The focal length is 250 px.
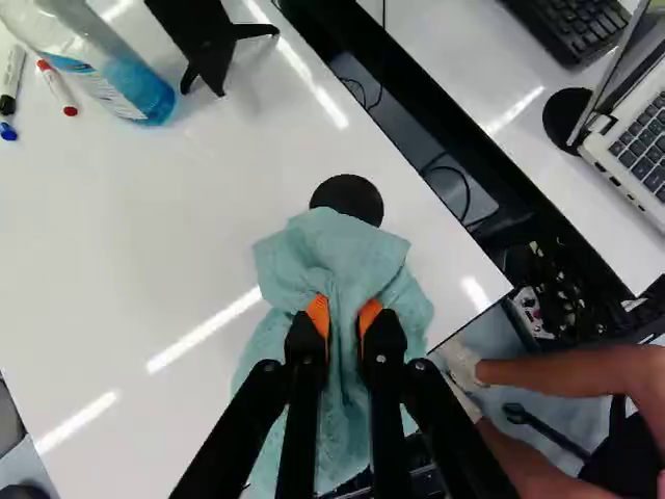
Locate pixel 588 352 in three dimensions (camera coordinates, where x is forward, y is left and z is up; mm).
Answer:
(636, -645, -244)

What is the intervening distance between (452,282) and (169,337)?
0.340 m

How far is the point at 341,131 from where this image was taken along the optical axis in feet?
1.025

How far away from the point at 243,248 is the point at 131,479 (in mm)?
299

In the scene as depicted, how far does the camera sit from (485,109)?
0.295 metres

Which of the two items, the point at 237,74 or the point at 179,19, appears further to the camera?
the point at 237,74

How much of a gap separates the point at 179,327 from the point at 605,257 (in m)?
0.493

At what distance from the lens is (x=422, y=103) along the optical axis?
1.091 feet

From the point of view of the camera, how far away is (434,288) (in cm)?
28.2

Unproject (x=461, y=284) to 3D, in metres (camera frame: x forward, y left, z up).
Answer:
(0.281, -0.135, -0.028)

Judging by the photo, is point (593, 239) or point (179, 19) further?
point (593, 239)

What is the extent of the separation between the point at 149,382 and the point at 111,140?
325mm

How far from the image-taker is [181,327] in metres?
0.297

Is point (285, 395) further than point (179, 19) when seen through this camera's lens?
No

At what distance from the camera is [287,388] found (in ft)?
0.396

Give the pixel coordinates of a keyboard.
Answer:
[566, 25]

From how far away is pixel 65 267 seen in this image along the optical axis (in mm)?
317

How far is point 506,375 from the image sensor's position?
2.691 feet
